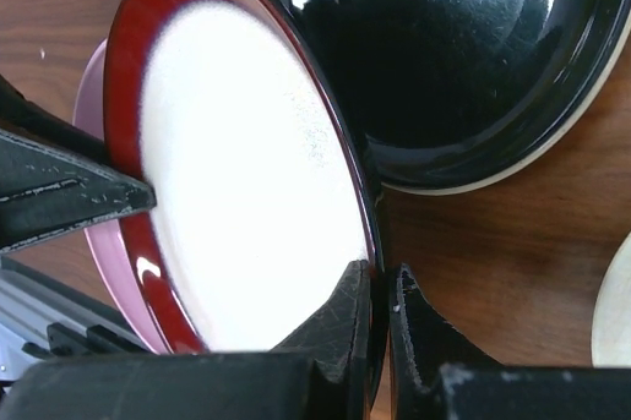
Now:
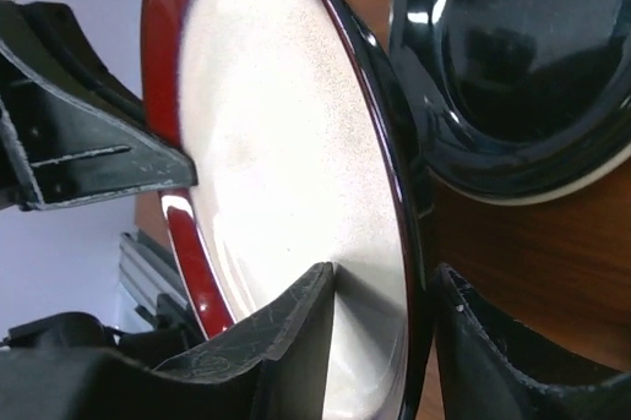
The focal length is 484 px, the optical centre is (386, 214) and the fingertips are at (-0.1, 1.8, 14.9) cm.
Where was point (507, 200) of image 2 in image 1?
[451, 189]
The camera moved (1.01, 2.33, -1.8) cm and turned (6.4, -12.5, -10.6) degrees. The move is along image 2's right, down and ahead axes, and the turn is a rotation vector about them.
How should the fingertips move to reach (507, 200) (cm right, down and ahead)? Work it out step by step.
Same point in image 1: (451, 189)
Lens distortion: small
Without the rotation = (451, 189) rotated by (-6.4, 12.5, 10.6) degrees = (562, 266)
Parallax in y = 266 - 200 = 66 px
Pixels from centre = 266 - 214 = 52 px
Depth = (focal length * move down - pixels from centre * move ahead) / parallax = (484 * 2.33 - 52 * (-1.8)) / 66 = (1127.72 - (-93.6)) / 66 = 1221.32 / 66 = 18.5 cm
Right of the camera = (x - centre x) * depth / focal length = (507 - 386) * 18.5 / 484 = 4.6 cm
Down from the camera = (y - centre y) * depth / focal length = (200 - 214) * 18.5 / 484 = -0.5 cm
From the fingertips = (right, down, depth) - fingertips = (4.6, -0.5, 18.5) - (-0.1, 1.8, 14.9) = (4.7, -2.3, 3.6) cm
Between the fingers? no
